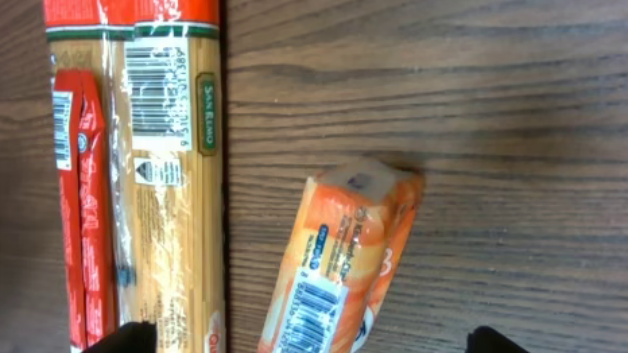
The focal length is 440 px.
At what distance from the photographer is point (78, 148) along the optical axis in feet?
0.586

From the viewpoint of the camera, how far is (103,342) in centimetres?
7.9

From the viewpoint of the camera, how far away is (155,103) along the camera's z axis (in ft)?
0.563

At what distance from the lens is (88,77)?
17.5 centimetres

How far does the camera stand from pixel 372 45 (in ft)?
0.527

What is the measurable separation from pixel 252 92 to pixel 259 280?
84 mm

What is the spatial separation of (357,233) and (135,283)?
11.7 centimetres

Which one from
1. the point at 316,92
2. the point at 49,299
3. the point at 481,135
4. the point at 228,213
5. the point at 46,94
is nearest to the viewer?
the point at 481,135

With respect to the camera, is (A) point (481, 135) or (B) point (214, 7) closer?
(A) point (481, 135)

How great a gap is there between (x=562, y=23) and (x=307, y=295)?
113mm

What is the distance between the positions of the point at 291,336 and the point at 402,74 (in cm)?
9.7

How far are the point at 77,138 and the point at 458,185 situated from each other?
0.151 metres

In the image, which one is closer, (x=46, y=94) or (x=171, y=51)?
(x=171, y=51)

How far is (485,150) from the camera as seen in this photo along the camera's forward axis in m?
0.149

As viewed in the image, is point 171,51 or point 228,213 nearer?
point 171,51

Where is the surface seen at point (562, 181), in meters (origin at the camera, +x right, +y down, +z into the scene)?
(0.080, 0.002, 0.140)

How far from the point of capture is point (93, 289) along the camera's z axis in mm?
185

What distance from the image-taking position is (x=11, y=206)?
273mm

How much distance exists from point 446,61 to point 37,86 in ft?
0.732

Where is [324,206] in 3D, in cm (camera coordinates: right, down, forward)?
(0.3, 0.8, 12.0)

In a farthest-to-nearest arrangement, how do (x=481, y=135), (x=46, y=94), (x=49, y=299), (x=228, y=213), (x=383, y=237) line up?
(x=49, y=299) → (x=46, y=94) → (x=228, y=213) → (x=481, y=135) → (x=383, y=237)

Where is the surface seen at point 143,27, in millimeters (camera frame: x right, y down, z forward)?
(-65, -57, 167)

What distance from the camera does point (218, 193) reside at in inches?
7.40
